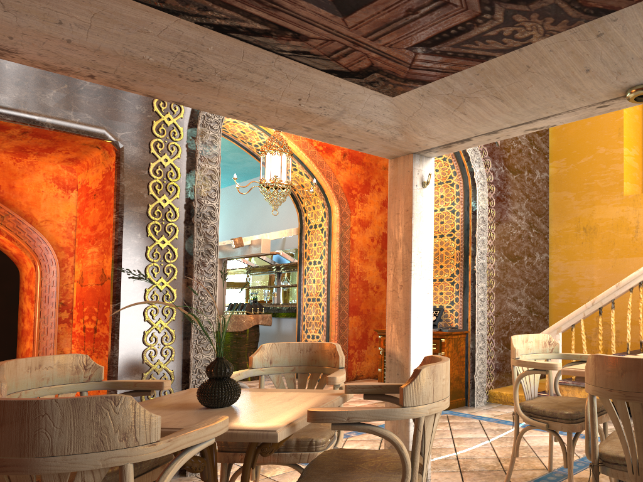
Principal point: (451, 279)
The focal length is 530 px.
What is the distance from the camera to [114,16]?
202 centimetres

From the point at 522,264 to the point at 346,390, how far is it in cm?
582

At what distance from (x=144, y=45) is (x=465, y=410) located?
5.79 metres

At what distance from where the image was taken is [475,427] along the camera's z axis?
20.2ft

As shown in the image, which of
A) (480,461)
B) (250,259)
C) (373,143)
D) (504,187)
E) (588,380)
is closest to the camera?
(588,380)

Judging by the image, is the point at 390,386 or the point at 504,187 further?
the point at 504,187

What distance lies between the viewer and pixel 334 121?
3.01m

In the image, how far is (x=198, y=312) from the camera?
4.54 meters

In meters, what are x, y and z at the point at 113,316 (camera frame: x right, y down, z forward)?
(-2.63, 0.29, 4.18)

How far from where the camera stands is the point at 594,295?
331 inches

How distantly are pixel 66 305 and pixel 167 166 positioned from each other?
341 cm

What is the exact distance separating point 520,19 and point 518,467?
3.70 m

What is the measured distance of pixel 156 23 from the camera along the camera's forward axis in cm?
210

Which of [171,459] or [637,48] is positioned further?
[171,459]

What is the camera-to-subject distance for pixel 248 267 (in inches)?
473

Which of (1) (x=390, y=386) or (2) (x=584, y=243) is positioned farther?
(2) (x=584, y=243)

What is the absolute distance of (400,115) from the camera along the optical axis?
309 centimetres

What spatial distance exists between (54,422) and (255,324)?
8588 millimetres

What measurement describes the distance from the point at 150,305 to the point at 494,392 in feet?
15.4

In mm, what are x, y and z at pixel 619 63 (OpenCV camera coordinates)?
(728, -950, 2354)

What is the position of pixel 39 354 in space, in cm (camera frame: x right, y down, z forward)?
(-487, 89, 636)

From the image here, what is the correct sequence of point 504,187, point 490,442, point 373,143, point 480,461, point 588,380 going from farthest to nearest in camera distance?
point 504,187, point 490,442, point 480,461, point 373,143, point 588,380

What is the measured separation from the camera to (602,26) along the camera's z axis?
2154 millimetres
